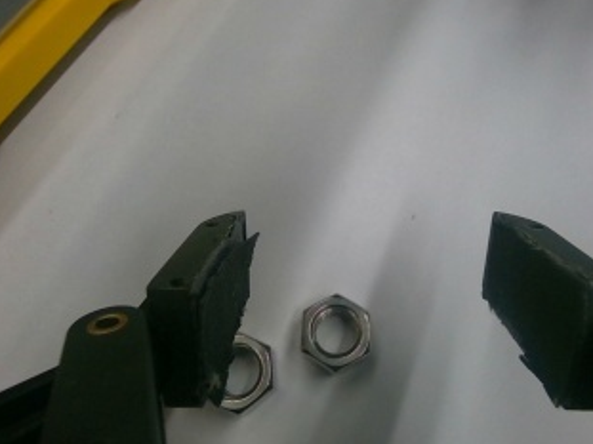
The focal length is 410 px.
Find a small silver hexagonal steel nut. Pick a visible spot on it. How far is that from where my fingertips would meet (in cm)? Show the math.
Where the fingertips would meet: at (369, 238), depth ~ 11.2 cm
Small silver hexagonal steel nut: at (336, 305), depth ~ 12.6 cm
Forward = object depth - fingertip depth = 12.6 - 11.2 = 1.4 cm
Right of the fingertips ~ -0.9 cm
Down from the fingertips ~ 2.1 cm
Distance = sqrt(forward**2 + right**2 + down**2) = sqrt(1.4**2 + (-0.9)**2 + 2.1**2) = 2.7 cm
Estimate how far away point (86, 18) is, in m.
0.174
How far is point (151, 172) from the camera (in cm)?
15.7
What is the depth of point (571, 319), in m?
0.071
